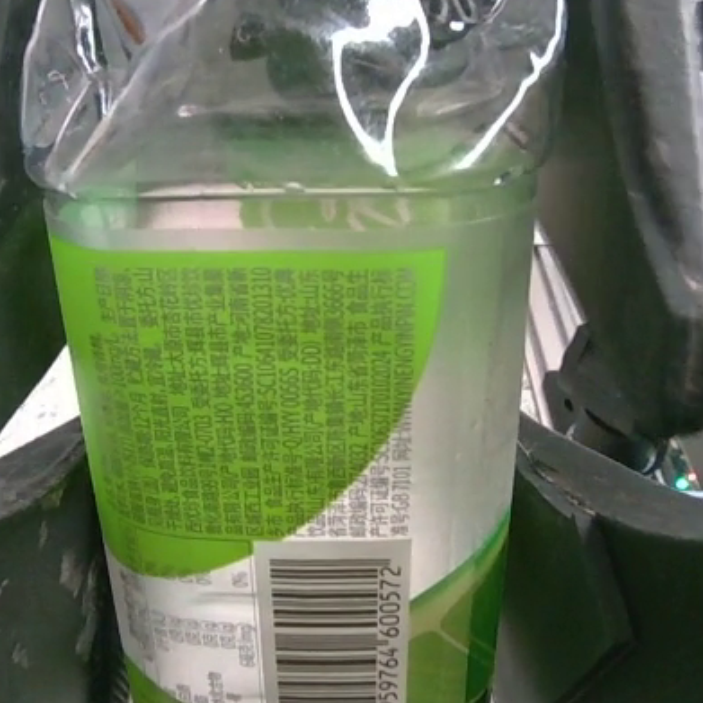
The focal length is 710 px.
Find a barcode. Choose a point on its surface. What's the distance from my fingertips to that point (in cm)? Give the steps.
Where the fingertips would meet: at (310, 379), depth ≈ 14.9 cm
Barcode: at (337, 626), depth ≈ 8.2 cm
Forward = object depth − fingertip depth = 8.2 − 14.9 = -6.7 cm
Right of the fingertips ≈ 0.3 cm
Down from the fingertips ≈ 2.1 cm
Total distance = √(forward² + right² + down²) = √((-6.7)² + 0.3² + 2.1²) = 7.0 cm
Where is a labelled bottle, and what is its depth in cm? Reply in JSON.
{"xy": [293, 63], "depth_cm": 6.4}
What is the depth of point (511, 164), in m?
0.065
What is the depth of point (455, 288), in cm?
6.8
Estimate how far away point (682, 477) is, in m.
0.581
